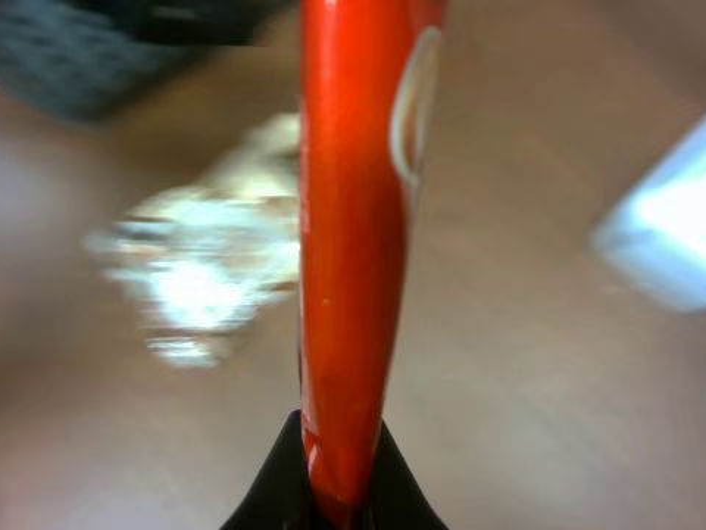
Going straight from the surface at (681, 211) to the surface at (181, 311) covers 15 inches.
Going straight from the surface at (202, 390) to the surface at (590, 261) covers 13 inches.
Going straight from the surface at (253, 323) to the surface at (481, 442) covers 8 inches.
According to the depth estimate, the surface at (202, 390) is 16 inches from the camera.
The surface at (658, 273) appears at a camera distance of 14 inches.
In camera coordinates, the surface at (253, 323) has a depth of 16 inches.
